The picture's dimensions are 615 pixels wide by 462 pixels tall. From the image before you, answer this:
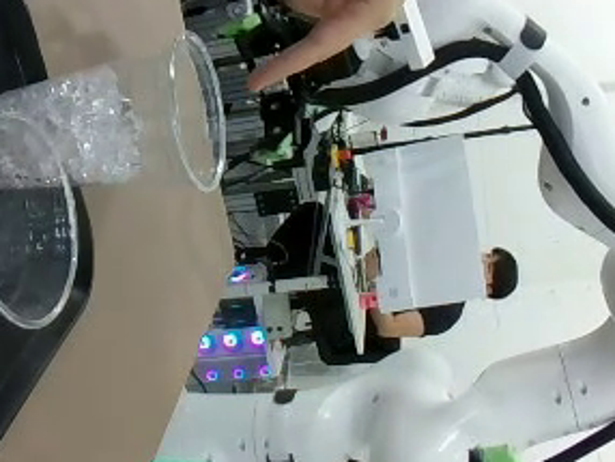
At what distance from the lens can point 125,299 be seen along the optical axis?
26.45 inches

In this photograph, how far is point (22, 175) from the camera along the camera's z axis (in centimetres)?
33.8

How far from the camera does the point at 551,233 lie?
4.524 m

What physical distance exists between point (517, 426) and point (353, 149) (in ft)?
7.732

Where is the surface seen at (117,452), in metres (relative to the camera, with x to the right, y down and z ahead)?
(-0.159, 0.185, 0.618)

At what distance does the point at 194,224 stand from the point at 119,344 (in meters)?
0.260

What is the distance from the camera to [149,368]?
0.709 meters

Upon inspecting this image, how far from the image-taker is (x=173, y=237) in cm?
80.4

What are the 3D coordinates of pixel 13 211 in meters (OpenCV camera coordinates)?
(-0.137, -0.010, 0.346)

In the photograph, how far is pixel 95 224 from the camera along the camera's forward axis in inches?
24.39

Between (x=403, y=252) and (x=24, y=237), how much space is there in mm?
2418

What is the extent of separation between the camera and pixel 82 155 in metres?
0.412

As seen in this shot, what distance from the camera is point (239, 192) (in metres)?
2.752

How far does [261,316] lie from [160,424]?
2339 mm

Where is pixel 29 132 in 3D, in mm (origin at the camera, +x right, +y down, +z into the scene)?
(-121, -45, 321)

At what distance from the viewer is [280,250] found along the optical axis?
3.137m

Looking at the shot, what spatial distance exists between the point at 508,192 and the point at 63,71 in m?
4.094

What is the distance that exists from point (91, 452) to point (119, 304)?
0.455ft
